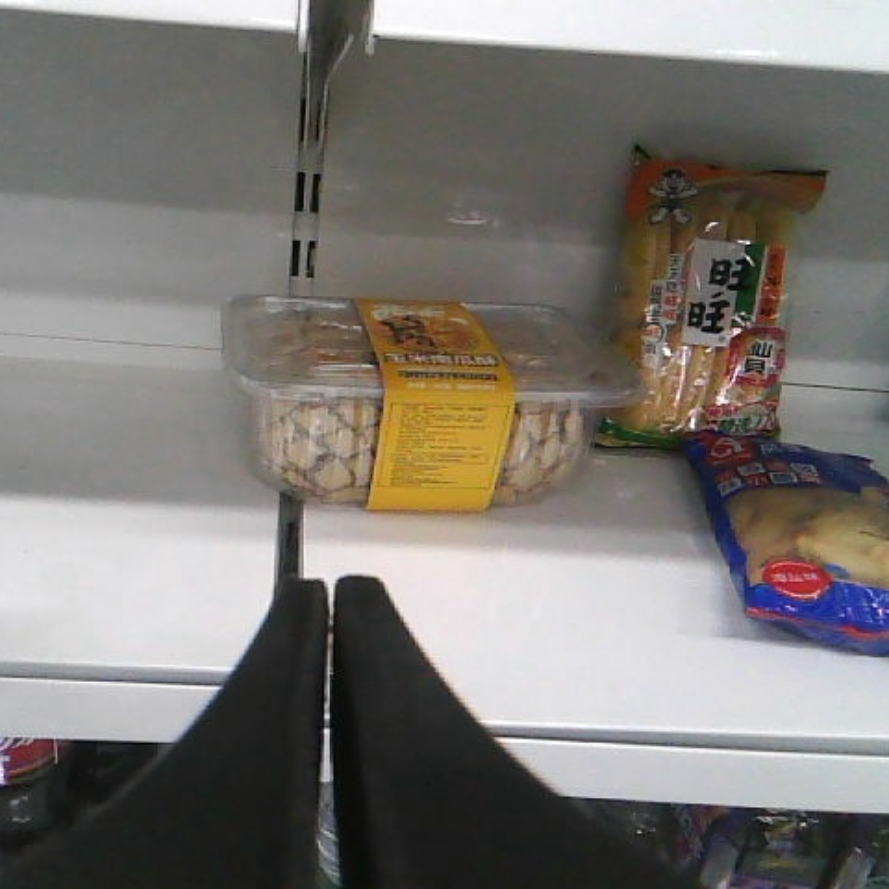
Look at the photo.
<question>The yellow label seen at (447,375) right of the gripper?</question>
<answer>yes</answer>
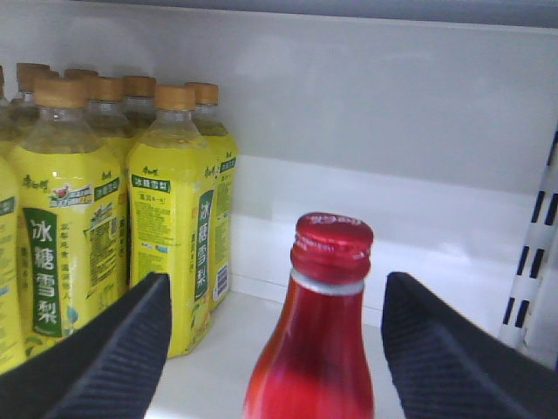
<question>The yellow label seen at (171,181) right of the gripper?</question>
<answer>no</answer>
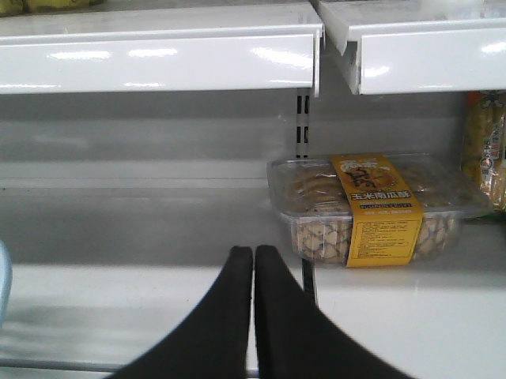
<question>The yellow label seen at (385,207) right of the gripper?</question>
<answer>yes</answer>
